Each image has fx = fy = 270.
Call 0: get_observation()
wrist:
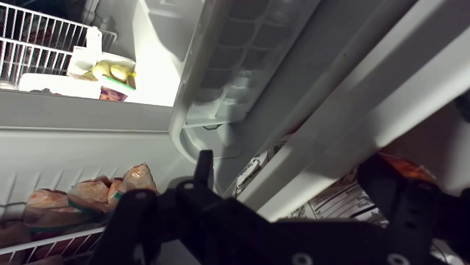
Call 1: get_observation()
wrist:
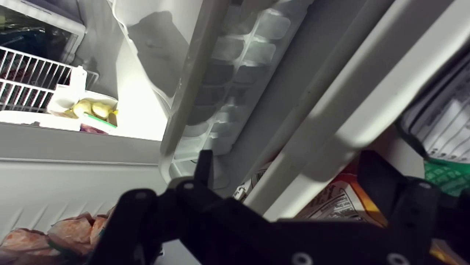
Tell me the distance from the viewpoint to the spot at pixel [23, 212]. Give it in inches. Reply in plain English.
17.5 inches or so.

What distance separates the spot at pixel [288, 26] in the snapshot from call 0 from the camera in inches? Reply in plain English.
It's about 12.9 inches away.

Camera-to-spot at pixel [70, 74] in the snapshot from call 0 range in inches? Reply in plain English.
Close to 30.3 inches.

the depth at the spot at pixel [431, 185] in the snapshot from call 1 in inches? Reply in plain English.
It's roughly 4.6 inches from the lens.

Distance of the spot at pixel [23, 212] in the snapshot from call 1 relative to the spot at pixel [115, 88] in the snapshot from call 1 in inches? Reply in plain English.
About 22.1 inches apart.

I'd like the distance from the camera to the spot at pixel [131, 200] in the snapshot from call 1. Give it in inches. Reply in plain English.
Somewhere near 4.1 inches.

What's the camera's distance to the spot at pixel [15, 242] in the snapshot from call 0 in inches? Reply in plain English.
About 20.2 inches from the camera.

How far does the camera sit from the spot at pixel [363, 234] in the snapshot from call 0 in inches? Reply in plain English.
It's about 3.5 inches away.

